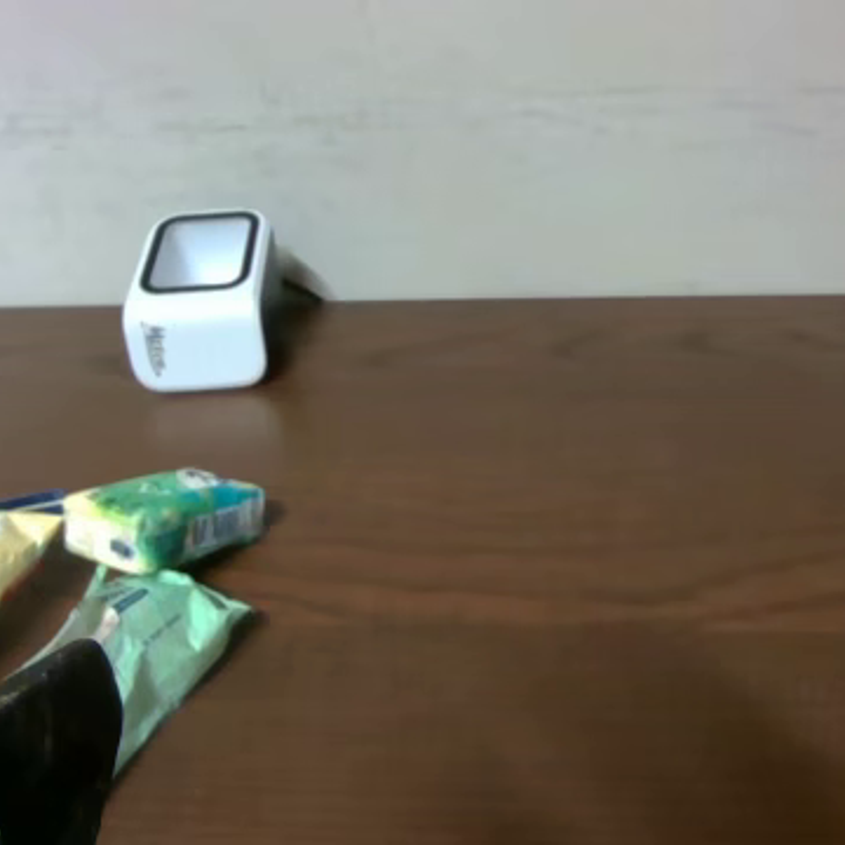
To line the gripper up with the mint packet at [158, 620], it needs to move 13cm left.
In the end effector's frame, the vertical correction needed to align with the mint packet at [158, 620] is 12cm down.
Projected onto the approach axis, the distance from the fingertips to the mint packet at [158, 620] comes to 16cm.
